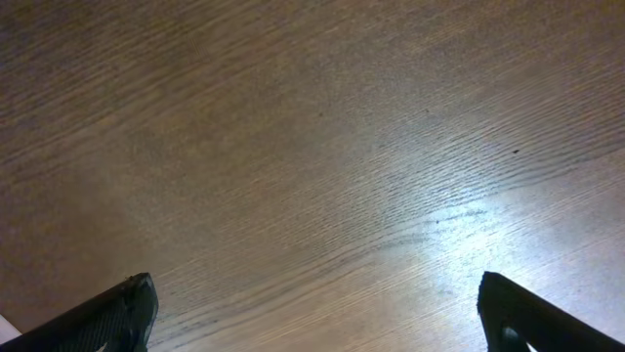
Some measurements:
Prompt: Please estimate how far pixel [194, 187] lies from pixel [435, 102].
(1) 49 mm
(2) 92 mm
(3) 173 mm
Response: 3

Prompt: Depth reading at pixel [397, 160]?
(1) 53 mm
(2) 225 mm
(3) 461 mm
(4) 109 mm
Response: 2

Prompt: Depth to pixel [567, 337], please.
(1) 310 mm
(2) 63 mm
(3) 182 mm
(4) 107 mm
Response: 2

